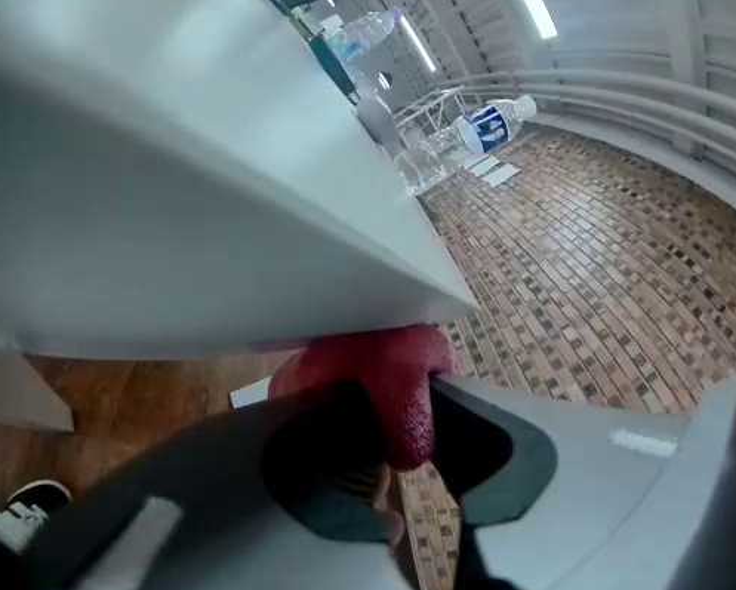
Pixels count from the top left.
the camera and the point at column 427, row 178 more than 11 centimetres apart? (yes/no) Yes.
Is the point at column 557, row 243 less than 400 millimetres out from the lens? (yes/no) No.
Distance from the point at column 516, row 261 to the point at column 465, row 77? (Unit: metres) 3.577
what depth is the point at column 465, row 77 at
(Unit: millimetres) 2369
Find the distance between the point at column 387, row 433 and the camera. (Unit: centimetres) 8.2
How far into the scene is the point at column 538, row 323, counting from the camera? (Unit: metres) 0.870
